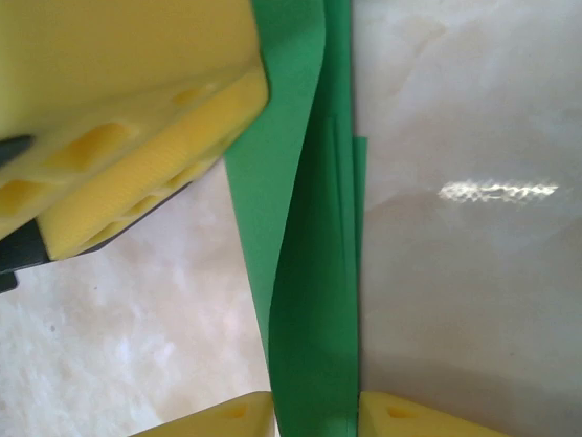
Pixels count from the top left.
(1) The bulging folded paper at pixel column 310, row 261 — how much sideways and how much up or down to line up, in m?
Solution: Move the gripper 0.002 m to the left and 0.030 m up.
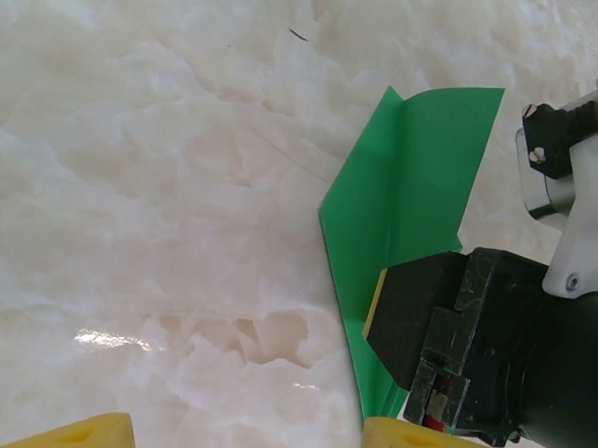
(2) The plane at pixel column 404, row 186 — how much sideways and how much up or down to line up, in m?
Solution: Move the gripper 0.087 m to the right and 0.003 m up.
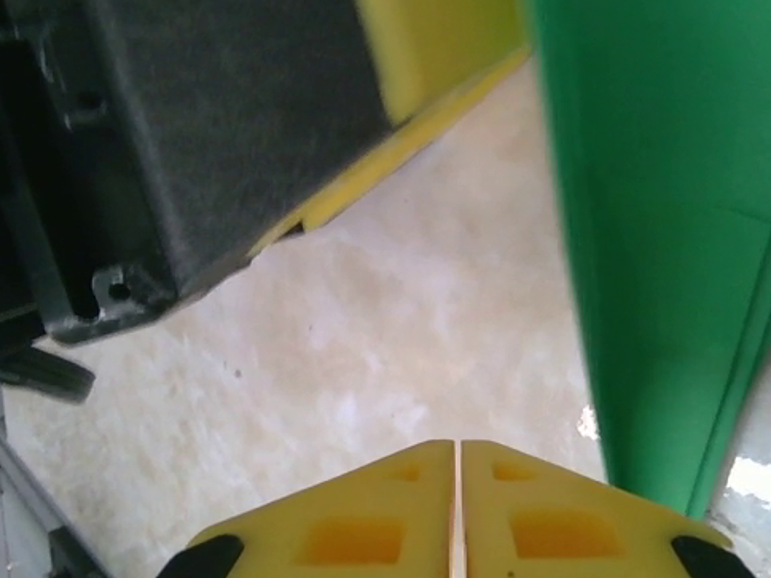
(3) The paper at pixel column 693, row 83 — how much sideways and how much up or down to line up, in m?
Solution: Move the gripper 0.041 m to the right and 0.048 m up.
